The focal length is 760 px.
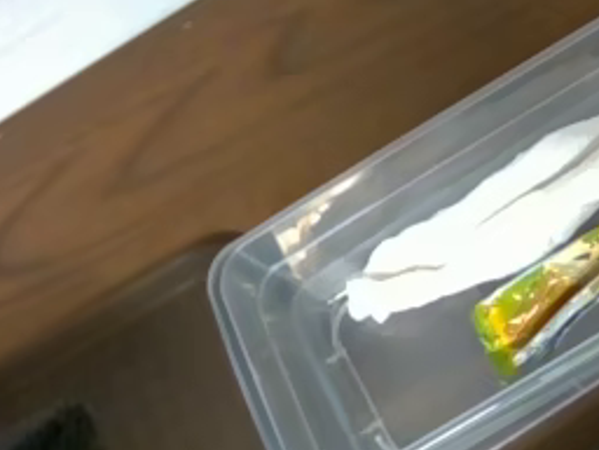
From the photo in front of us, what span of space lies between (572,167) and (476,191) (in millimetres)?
55

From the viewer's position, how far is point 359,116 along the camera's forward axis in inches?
19.46

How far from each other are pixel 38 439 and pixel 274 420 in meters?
0.26

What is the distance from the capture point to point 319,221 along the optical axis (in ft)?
1.28

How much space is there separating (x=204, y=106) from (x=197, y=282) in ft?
0.41

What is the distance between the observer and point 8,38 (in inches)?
21.84

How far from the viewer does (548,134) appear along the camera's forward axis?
0.40 meters

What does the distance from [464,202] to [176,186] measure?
0.21 meters

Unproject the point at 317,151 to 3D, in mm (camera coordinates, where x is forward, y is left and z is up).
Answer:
(498, -13, 48)

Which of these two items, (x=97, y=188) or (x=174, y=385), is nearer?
(x=174, y=385)

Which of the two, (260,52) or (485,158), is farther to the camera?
(260,52)

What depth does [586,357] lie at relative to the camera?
35.9 cm

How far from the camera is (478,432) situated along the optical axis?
1.235 ft

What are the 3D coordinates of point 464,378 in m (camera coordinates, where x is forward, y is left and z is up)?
(0.408, -0.090, -0.084)

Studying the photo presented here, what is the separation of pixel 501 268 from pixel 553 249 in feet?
0.10

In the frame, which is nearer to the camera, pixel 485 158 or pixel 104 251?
pixel 485 158

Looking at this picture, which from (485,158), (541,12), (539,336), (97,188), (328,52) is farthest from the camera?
(97,188)

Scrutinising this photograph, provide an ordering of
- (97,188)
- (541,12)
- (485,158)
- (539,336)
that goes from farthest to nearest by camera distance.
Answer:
(97,188) > (541,12) > (485,158) > (539,336)

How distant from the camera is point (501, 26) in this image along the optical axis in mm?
473

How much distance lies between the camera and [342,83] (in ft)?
1.66

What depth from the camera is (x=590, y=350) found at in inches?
13.91

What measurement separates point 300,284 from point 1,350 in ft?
0.76

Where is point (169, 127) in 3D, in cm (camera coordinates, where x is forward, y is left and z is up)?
(55.2, 8.5, 6.8)
